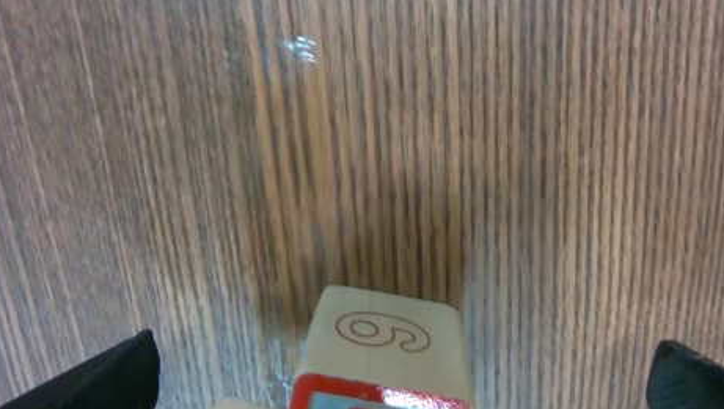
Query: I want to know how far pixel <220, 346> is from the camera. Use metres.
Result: About 0.118 metres.
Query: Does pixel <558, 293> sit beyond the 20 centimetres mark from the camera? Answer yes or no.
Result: No.
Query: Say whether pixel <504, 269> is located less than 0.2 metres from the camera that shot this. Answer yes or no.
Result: Yes.
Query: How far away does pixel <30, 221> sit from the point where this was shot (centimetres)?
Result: About 11.2 centimetres.
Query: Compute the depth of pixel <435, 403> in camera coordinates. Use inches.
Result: About 3.2 inches.
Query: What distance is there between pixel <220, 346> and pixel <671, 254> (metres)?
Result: About 0.099 metres.
